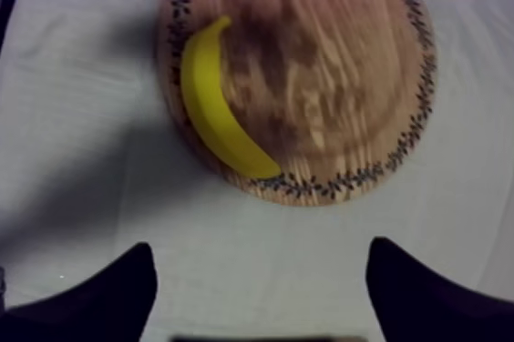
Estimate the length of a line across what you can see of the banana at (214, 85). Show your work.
Real size ≈ 12.6 cm
Edge pixels: (197, 32), (245, 176)
Apparent size = √((245 − 197)² + (176 − 32)²) = 152 px
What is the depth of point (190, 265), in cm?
32.9
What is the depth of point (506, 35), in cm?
40.5
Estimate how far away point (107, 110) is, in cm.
27.5
